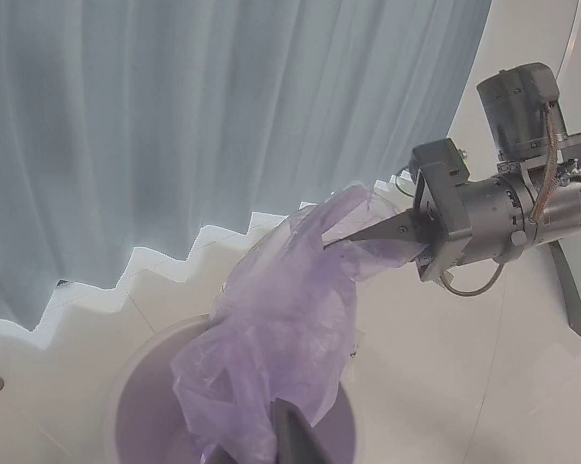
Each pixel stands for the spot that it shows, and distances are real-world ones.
How far is pixel [101, 223] from pixel [415, 28]?
Answer: Roughly 117.3 cm.
Say whether pixel [222, 90] is located less than 20 cm from the camera that shot this. True or false?
Answer: False.
Work out how far pixel [185, 190] is from the camera's viewpoint.
Answer: Roughly 53.4 cm.
closer one? pixel [101, 223] / pixel [415, 28]
Answer: Pixel [101, 223].
Work out how far pixel [301, 108] is from the camera's viewpoint.
Answer: Roughly 71.4 cm.
Estimate depth: pixel [208, 284].
Answer: Roughly 63.2 cm.
